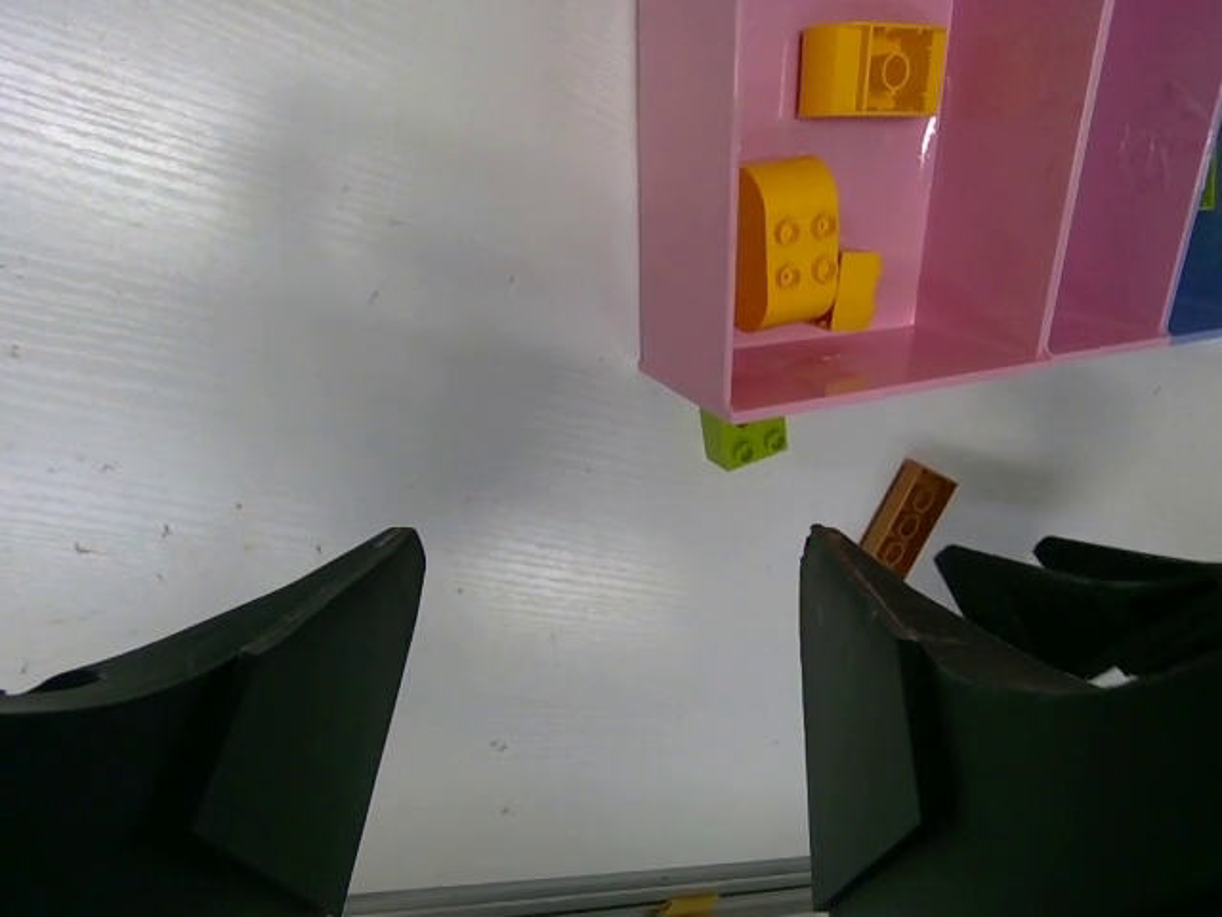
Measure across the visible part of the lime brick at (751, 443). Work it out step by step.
Actual span: about 3.7 cm
Edges: (703, 440), (787, 446)
Apparent span = sqrt((787 - 703)^2 + (446 - 440)^2) = 84 px
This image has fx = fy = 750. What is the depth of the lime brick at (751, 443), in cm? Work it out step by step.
Depth = focal length * actual span / apparent span = 750 * 3.7 / 84 = 33.0 cm
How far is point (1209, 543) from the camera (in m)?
0.536
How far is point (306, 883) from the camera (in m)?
0.103
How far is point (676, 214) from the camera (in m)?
0.261
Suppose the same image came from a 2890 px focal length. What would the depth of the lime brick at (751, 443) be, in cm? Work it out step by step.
Depth = focal length * actual span / apparent span = 2890 * 3.7 / 84 = 127.3 cm
